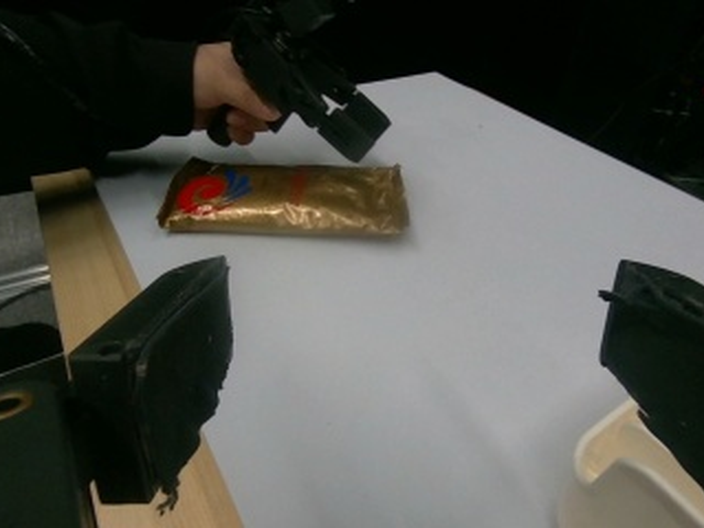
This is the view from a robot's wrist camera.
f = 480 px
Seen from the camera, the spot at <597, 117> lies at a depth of 57.4 inches.
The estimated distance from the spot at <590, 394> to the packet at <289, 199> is 10.1 inches.
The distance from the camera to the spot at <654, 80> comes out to 56.5 inches.
